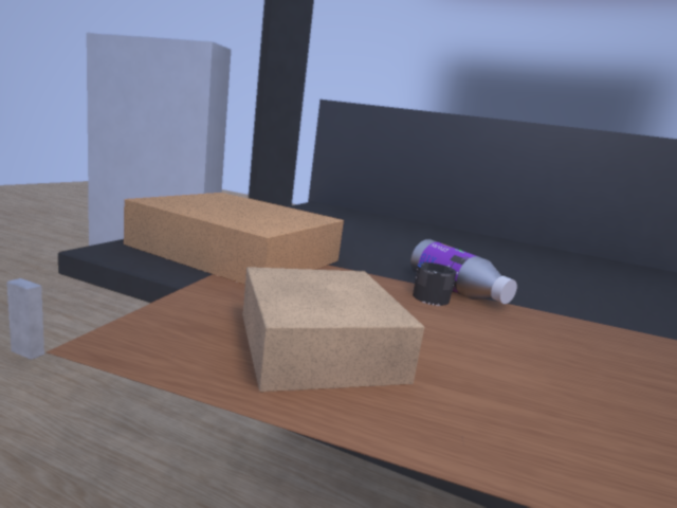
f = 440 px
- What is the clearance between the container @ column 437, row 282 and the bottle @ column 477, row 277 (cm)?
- 1 centimeter
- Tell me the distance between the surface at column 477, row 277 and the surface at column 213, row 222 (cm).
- 32 centimeters
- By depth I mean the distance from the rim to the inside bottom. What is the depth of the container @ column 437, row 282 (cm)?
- 4 centimeters
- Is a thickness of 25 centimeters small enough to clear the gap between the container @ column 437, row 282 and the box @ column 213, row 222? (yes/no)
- no
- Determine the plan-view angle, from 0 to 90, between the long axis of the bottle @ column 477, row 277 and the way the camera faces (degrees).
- 36 deg
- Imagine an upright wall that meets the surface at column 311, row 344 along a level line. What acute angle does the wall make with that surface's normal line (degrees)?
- 90 deg
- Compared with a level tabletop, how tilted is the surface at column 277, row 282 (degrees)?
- 0 deg
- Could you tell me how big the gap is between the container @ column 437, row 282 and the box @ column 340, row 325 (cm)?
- 10 centimeters
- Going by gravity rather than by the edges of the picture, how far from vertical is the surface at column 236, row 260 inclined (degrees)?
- 0 deg
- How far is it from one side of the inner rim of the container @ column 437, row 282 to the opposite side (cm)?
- 4 centimeters
